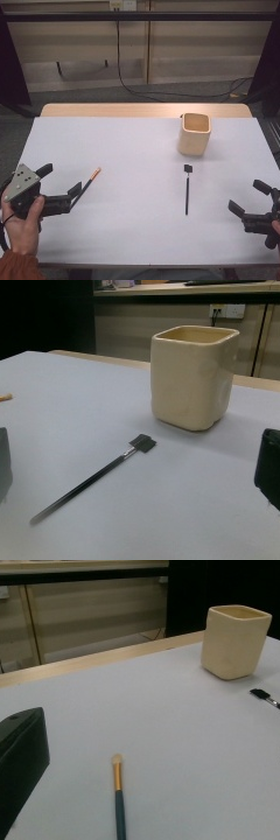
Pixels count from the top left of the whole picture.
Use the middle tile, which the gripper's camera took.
Edge to edge, the cup near (194, 377) spans 9.9 cm.
